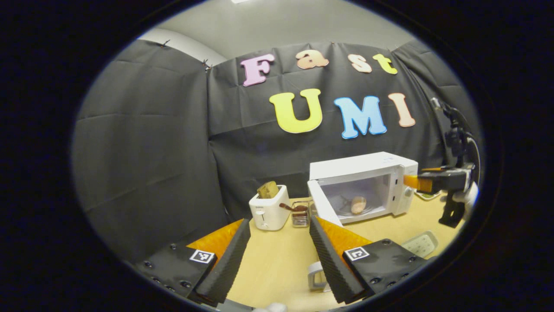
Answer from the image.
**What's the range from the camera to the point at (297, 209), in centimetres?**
54.2

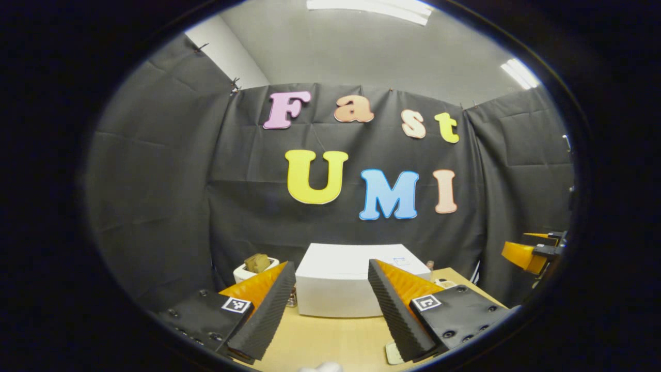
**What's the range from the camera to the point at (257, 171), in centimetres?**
87.1

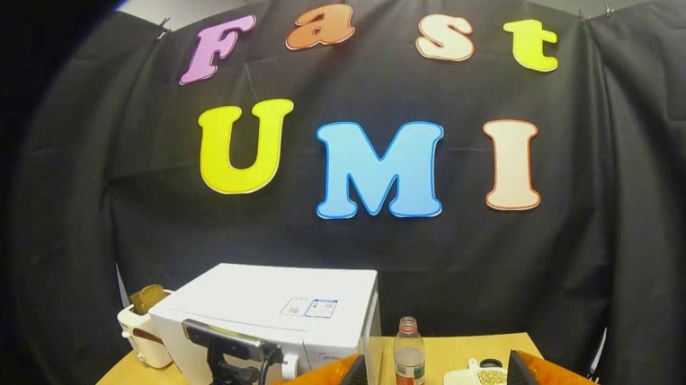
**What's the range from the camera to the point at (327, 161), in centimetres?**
78.7

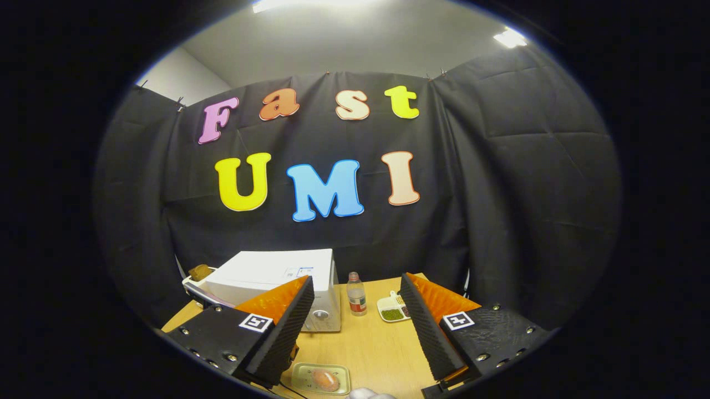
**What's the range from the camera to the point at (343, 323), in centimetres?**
47.2

